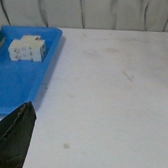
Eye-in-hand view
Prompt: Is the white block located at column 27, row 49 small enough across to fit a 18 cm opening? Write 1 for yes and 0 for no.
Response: 1

